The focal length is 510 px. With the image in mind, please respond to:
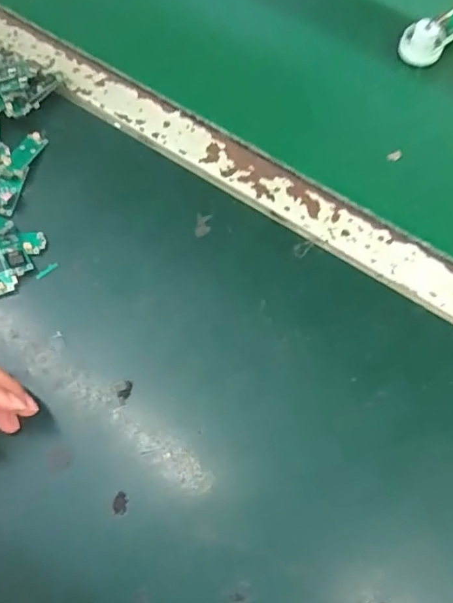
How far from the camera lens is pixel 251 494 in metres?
0.342

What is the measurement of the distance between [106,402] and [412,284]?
0.787 feet

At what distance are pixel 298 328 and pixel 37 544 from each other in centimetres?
22.5

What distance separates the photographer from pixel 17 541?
336 millimetres

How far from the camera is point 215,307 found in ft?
1.253

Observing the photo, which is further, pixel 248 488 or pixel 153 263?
pixel 153 263

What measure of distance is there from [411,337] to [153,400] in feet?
0.617

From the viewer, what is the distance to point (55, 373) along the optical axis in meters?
0.368

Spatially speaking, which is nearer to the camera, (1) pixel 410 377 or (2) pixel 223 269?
(1) pixel 410 377

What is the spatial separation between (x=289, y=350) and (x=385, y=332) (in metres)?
0.070

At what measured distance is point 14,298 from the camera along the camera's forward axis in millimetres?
393

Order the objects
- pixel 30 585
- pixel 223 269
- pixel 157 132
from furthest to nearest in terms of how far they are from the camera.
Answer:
pixel 157 132 → pixel 223 269 → pixel 30 585

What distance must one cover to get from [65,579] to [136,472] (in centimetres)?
7.6

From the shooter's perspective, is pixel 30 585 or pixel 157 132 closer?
pixel 30 585

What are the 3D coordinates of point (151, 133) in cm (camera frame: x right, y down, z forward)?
(-6.6, -14.9, 45.8)

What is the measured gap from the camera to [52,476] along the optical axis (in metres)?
0.348

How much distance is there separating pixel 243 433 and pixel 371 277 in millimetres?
153

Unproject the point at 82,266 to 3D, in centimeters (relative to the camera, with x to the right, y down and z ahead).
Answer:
(-11.1, -2.7, 40.2)

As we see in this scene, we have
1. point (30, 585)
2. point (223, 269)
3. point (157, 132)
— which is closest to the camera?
point (30, 585)

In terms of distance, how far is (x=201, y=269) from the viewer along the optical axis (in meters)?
0.397

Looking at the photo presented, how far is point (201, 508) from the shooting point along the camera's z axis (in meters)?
0.341

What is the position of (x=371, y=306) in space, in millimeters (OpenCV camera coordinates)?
(108, 4, 375)

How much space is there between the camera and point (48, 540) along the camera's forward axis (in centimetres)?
33.7
